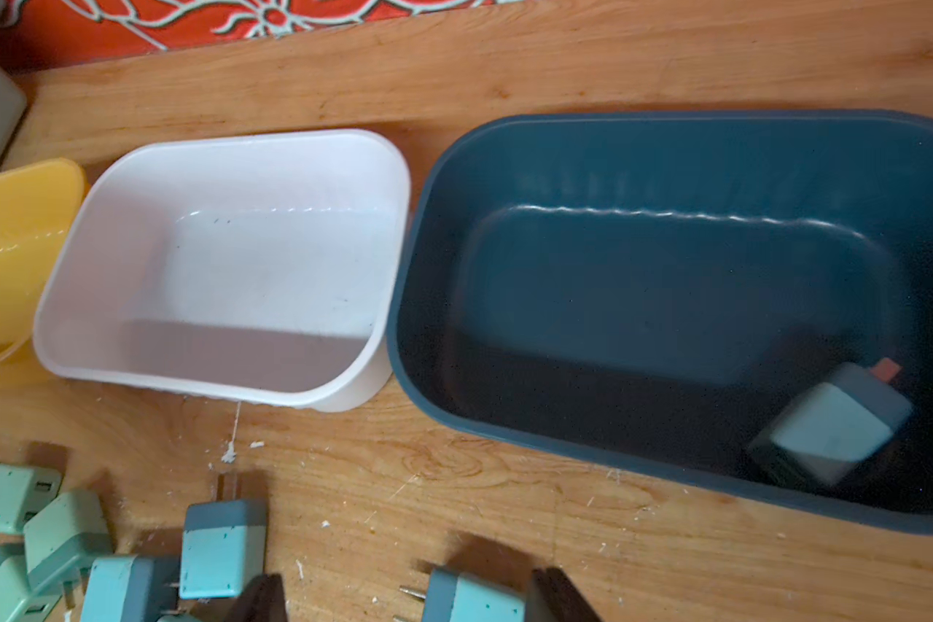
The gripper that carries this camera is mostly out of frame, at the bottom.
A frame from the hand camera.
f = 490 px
Q: What translation of the gripper, in its own frame, lands the fingertips on the plug located at (471, 618) (cm)? Answer in JSON. Use signs: + is right and up and forward.
A: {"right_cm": 2.9, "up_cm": -12.5, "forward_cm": 8.0}
Q: Is the dark blue bin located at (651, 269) on the gripper's right or left side? Answer in JSON.
A: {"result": "right"}
Q: Moving forward 8.5 centimetres along where it's aimed, does the hand stay short of the dark blue bin? Answer in JSON.
A: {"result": true}
